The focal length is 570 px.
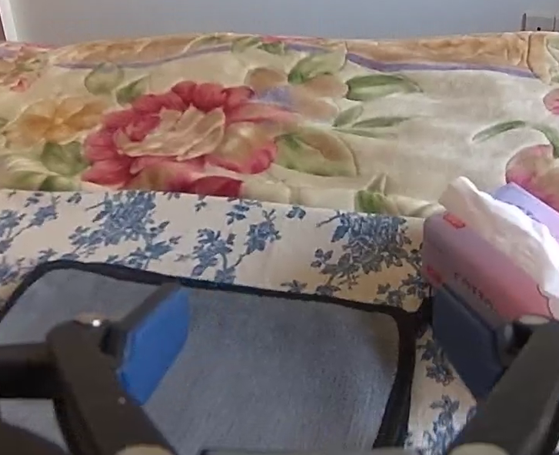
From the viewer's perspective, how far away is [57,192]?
22.48 inches

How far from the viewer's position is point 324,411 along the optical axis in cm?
31.1

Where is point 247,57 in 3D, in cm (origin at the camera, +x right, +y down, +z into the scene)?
(-5.0, -25.2, 82.4)

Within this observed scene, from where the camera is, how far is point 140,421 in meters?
0.067

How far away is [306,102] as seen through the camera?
710 mm

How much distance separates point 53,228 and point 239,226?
0.181 meters

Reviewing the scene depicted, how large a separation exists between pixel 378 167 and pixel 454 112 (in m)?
0.148

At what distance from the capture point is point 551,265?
29.0cm

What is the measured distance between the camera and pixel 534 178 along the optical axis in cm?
52.4

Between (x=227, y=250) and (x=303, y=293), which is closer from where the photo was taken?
(x=303, y=293)

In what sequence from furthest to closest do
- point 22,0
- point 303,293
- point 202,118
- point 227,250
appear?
point 22,0, point 202,118, point 227,250, point 303,293

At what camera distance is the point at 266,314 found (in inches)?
15.20

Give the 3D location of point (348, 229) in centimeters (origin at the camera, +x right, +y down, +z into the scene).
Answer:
(5.6, 0.2, 46.1)

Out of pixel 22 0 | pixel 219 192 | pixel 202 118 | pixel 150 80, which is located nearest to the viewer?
pixel 219 192

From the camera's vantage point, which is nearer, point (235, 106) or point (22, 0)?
point (235, 106)

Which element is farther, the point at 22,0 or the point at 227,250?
the point at 22,0

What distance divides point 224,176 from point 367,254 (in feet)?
0.625

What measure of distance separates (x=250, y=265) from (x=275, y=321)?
77 millimetres

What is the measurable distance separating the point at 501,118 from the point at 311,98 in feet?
0.796

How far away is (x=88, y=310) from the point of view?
397 mm

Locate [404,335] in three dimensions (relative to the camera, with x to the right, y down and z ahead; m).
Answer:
(0.080, 0.070, 0.357)

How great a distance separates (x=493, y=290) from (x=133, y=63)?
0.714 metres

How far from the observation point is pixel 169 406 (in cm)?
32.6
